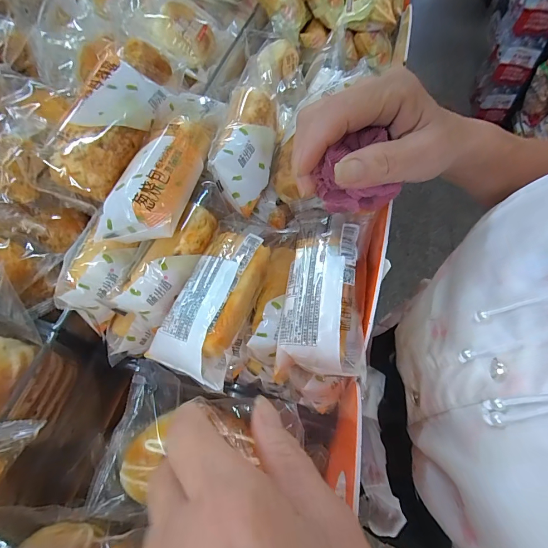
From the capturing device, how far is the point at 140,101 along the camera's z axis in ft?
0.90

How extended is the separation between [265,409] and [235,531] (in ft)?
0.21

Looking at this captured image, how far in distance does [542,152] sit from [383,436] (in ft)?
0.97

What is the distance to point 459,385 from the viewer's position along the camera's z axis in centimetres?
22.1

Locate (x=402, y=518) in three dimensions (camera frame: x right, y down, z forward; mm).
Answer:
(126, 239, 324)

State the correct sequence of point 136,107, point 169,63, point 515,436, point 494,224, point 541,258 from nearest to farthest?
point 515,436, point 541,258, point 494,224, point 136,107, point 169,63

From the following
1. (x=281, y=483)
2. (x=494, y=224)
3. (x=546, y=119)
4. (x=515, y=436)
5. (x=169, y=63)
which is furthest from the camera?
(x=546, y=119)

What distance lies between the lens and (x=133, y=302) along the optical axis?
0.24 m

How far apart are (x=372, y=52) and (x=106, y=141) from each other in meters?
0.56

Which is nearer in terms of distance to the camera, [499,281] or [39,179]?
[499,281]

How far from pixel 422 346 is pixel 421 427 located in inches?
2.72

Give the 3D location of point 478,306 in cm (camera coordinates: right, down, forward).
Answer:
(13.7, 2.1, 22.1)

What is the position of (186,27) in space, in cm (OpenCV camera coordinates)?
(-12.4, -34.8, 46.6)

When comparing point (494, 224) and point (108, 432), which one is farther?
point (108, 432)

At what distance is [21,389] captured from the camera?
0.843ft

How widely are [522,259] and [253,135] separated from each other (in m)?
0.21

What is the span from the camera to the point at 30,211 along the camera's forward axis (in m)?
0.27

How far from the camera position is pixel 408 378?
29.4 centimetres

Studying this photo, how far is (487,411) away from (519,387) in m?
0.02

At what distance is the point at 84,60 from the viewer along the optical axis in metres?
0.34

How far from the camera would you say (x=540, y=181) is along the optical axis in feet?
0.78

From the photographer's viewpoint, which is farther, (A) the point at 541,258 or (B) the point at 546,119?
(B) the point at 546,119

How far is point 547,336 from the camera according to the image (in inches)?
7.00
